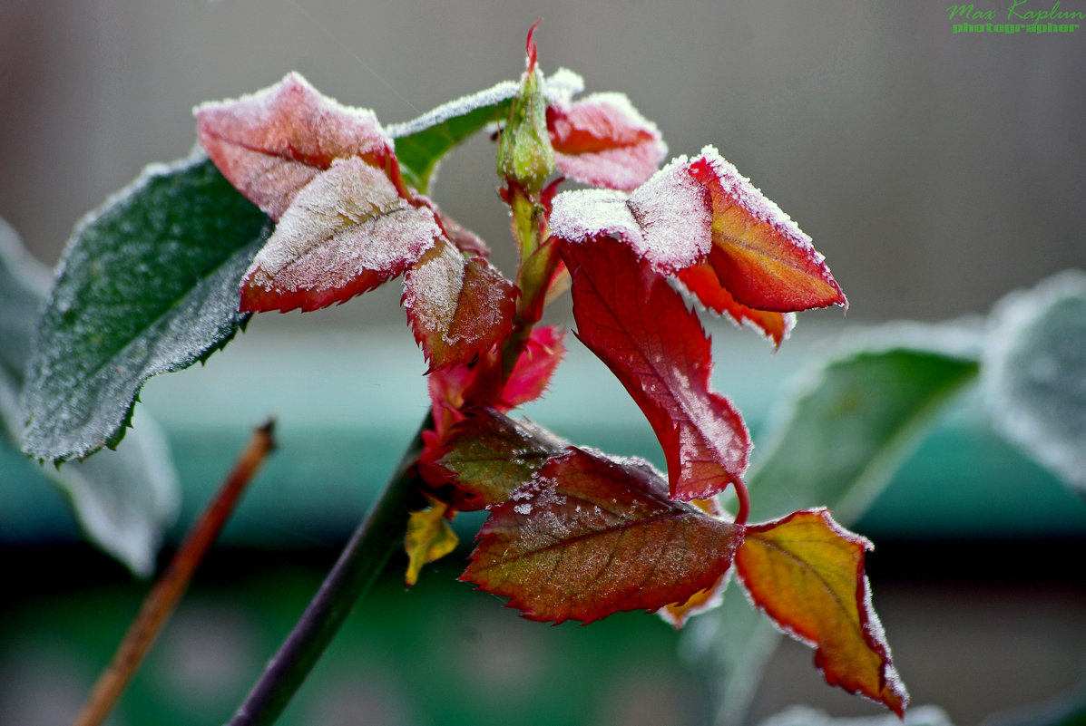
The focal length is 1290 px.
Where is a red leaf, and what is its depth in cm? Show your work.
Position in the image: (709, 237)
Opposite edges: (563, 193), (846, 302)
Span in pixels = √((846 - 563)² + (302 - 193)²) = 303 px
Real span ≈ 3.3 cm
Distance from the camera = focal length × real span / span in pixels = 1290 × 3.3 / 303 = 14.0 cm
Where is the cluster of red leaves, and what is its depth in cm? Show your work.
Position in the image: (621, 314)
Opposite edges: (273, 87), (903, 689)
Span in pixels = √((903 - 273)² + (689 - 87)²) = 871 px
Real span ≈ 9.7 cm
Distance from the camera = focal length × real span / span in pixels = 1290 × 9.7 / 871 = 14.4 cm
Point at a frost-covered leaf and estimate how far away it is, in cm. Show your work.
Position in the image: (137, 303)
Opposite edges: (33, 455), (221, 177)
Span in pixels = √((221 - 33)² + (455 - 177)²) = 336 px
Real span ≈ 4.4 cm
Distance from the camera = focal length × real span / span in pixels = 1290 × 4.4 / 336 = 16.9 cm
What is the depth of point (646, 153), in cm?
17.1
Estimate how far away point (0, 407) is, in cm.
21.8
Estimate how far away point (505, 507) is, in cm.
14.0
